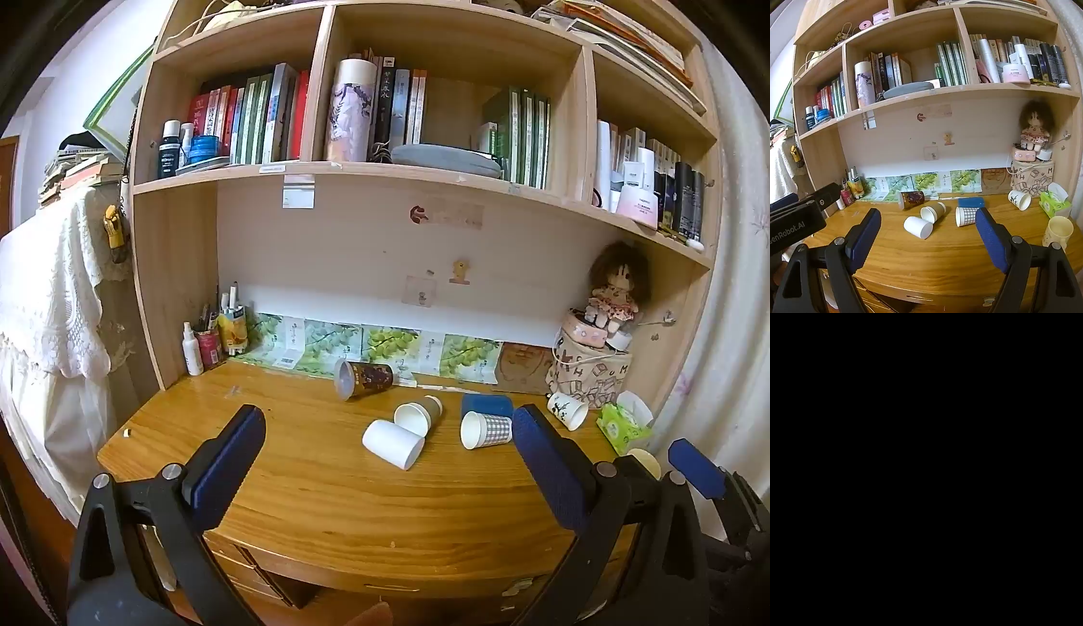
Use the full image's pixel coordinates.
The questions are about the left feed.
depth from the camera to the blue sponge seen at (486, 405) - 54.8 cm
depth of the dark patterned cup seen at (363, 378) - 60.0 cm
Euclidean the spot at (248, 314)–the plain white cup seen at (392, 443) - 55.1 cm
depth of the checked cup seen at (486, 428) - 48.0 cm
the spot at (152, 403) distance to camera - 48.8 cm
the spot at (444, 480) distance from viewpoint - 43.5 cm
